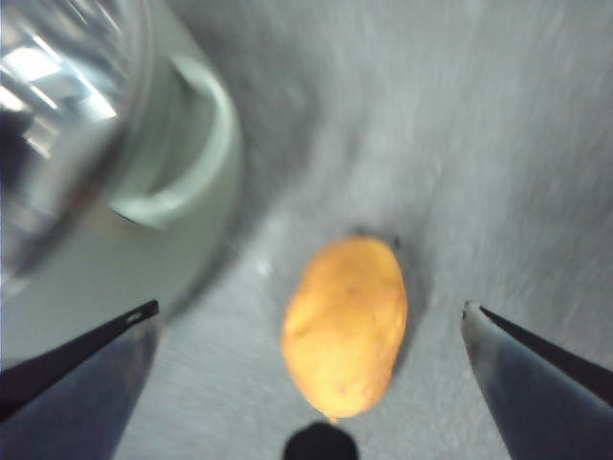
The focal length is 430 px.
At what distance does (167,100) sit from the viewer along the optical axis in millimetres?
195

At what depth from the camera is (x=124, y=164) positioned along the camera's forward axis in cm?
17.8

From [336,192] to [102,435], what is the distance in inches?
8.55

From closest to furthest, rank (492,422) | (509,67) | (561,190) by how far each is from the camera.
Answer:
(492,422) < (561,190) < (509,67)

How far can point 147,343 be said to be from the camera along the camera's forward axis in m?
0.117

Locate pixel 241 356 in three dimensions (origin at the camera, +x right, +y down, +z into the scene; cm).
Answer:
(-4.6, 8.2, 27.7)

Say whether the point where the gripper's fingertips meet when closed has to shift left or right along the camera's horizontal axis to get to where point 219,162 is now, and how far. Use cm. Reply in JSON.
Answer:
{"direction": "left", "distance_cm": 3.9}

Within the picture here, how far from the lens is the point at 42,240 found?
0.545 feet

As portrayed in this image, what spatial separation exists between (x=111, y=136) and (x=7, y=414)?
126 millimetres

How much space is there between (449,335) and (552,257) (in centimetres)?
7.6

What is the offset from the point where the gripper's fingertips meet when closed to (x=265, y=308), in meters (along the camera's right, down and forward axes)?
(-0.032, 0.026, 0.149)

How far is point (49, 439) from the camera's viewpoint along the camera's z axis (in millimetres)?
81

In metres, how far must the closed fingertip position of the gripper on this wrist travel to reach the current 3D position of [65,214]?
0.106

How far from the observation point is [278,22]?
13.47 inches

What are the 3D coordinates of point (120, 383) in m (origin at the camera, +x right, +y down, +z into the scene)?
(-0.047, 0.038, 0.105)

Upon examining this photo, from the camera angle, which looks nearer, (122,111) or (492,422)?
(122,111)

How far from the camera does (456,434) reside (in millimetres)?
241

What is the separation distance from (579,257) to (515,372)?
0.184 metres

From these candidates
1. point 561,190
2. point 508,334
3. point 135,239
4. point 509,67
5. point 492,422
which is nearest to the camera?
point 508,334

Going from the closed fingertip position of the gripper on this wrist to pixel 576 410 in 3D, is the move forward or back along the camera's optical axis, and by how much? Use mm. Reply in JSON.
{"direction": "back", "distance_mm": 48}

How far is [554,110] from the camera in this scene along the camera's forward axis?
279 mm

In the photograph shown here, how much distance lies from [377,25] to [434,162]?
119mm

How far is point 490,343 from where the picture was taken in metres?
0.115

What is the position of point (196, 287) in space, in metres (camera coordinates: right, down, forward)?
(-0.080, 0.041, 0.295)

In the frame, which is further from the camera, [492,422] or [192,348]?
[192,348]

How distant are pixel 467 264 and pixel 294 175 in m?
0.129
